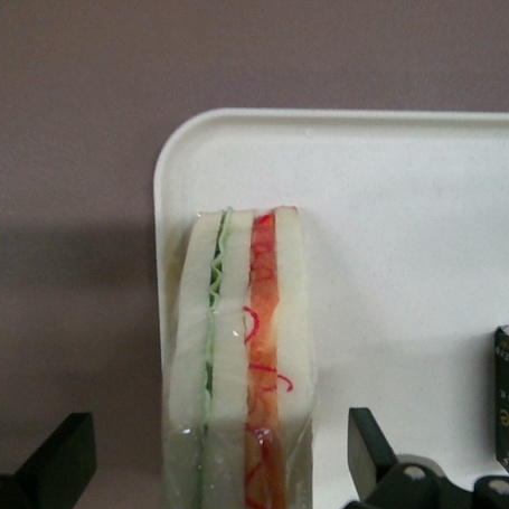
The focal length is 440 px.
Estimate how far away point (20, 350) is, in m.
0.21
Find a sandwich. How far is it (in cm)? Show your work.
Location: (243, 370)
Opposite edges: (170, 370), (316, 373)
Size in pixels = √((316 - 170)² + (373 - 370)²) = 146 px
Physical size ≈ 4.7 cm
Distance from the camera = focal length · physical size / size in pixels = 440 · 4.7 / 146 = 14.2 cm
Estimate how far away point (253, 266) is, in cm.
16.5
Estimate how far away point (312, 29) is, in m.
0.20
